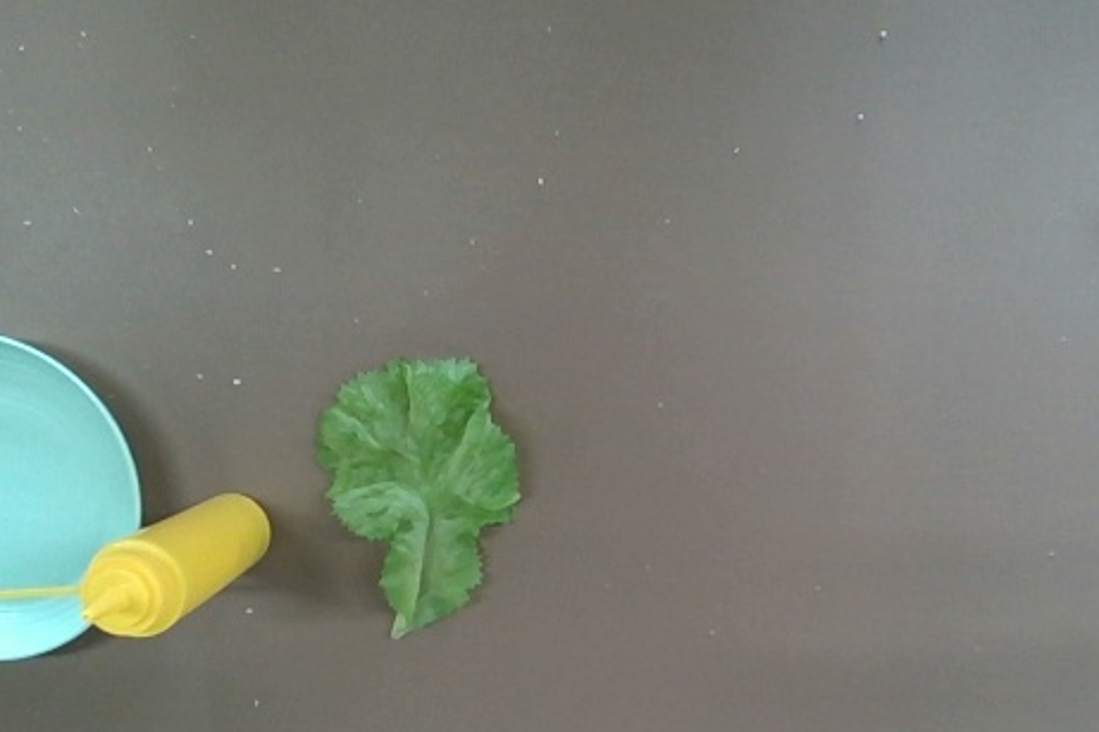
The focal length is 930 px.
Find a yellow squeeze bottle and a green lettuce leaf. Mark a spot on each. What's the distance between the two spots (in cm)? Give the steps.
Yellow squeeze bottle: at (163, 571), depth ≈ 42.6 cm
Green lettuce leaf: at (418, 454), depth ≈ 54.8 cm
Offset in the image plane ≈ 11.5 cm
Depth offset = 54.8 - 42.6 = 12.2 cm
Total distance = sqrt(offset in the image plane^2 + depth offset^2) = sqrt(11.5^2 + 12.2^2) = 16.8 cm
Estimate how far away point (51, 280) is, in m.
0.545
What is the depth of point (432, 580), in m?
0.562
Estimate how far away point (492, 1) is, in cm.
51.6
